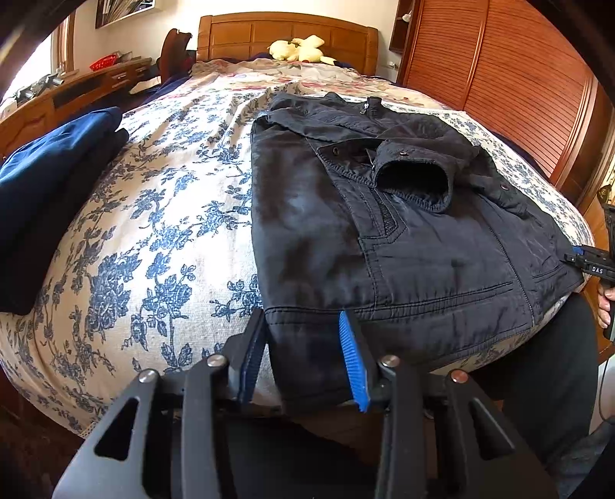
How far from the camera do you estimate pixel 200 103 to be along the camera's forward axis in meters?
0.495

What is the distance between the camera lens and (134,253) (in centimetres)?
14.1

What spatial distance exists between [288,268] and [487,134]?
1006 millimetres

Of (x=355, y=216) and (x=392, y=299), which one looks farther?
(x=355, y=216)

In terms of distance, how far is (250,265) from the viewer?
0.140m

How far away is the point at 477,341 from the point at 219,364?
174 millimetres

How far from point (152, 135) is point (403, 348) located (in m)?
0.480

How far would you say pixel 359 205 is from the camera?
7.23 inches

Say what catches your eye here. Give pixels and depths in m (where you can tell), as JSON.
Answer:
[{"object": "black jacket", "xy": [384, 250], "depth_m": 0.150}, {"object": "flowered bedspread", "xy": [154, 230], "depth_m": 0.160}, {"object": "yellow plush toy", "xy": [300, 50]}, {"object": "desk", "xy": [77, 88]}]

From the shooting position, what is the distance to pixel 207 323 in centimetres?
11.8

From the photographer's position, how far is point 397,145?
0.745 feet

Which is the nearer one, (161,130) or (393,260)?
(393,260)

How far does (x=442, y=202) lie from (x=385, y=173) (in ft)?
0.211

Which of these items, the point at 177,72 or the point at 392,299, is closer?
the point at 392,299

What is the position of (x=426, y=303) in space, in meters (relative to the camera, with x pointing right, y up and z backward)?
(0.079, -0.031, -0.137)

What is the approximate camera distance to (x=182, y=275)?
131mm

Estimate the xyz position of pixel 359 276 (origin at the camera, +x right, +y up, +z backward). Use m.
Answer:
(0.032, -0.013, -0.137)

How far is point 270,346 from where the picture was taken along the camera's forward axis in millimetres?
105
